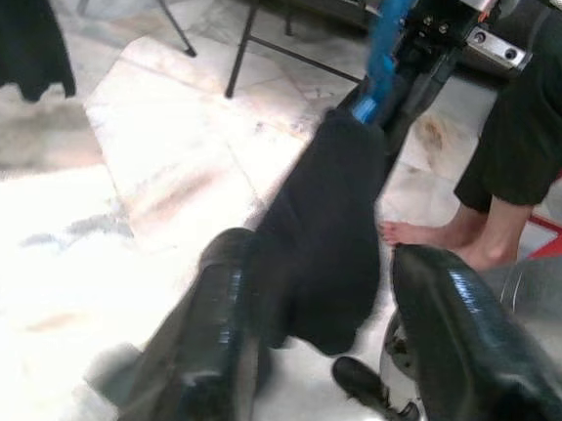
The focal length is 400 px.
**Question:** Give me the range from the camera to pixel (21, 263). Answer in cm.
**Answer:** About 84.9 centimetres from the camera.

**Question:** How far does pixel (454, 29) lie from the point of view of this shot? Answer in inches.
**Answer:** Maybe 9.1 inches.

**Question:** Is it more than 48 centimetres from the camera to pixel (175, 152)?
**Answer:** Yes

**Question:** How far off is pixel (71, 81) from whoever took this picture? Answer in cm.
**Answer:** It's roughly 92.7 centimetres from the lens.

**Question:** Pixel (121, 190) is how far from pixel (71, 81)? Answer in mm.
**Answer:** ~272 millimetres

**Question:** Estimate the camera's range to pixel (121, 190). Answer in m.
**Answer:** Maybe 0.975 metres.

